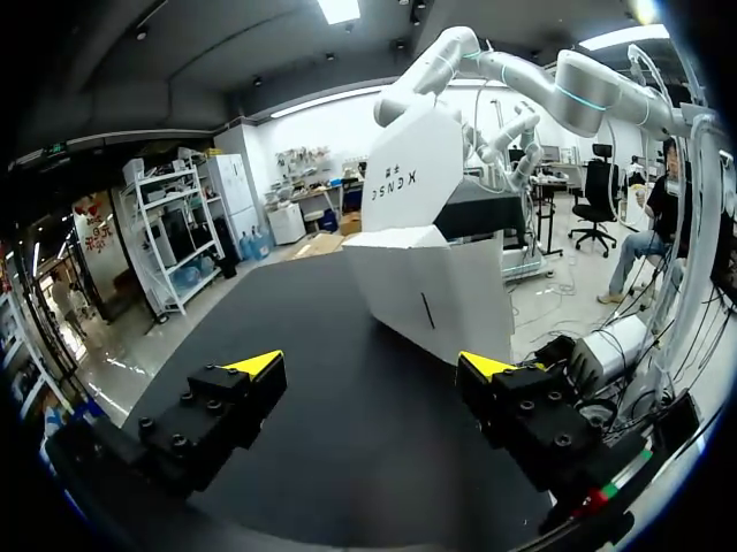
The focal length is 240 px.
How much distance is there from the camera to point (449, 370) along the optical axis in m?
0.303

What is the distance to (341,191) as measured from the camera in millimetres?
4264

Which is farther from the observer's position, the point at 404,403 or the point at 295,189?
the point at 295,189

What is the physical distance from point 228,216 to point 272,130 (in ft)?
7.337

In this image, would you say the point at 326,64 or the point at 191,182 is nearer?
the point at 191,182

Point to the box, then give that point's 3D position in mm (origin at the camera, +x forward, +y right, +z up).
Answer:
(432, 270), at (205, 53, -1)

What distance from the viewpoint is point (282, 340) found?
1.428ft

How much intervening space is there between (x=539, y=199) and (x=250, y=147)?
5017 mm

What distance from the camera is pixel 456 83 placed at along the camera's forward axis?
3.558 metres

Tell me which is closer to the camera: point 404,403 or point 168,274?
point 404,403

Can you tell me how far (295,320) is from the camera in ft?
1.621

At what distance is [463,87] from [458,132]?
5235mm

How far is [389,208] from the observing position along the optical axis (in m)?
0.306

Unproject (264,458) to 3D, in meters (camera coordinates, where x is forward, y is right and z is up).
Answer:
(0.213, -0.133, -0.235)

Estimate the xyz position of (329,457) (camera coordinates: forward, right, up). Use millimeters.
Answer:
(216, -47, -215)

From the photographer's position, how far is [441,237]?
0.724 ft

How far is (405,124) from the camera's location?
10.67 inches

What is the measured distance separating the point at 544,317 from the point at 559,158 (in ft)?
15.655
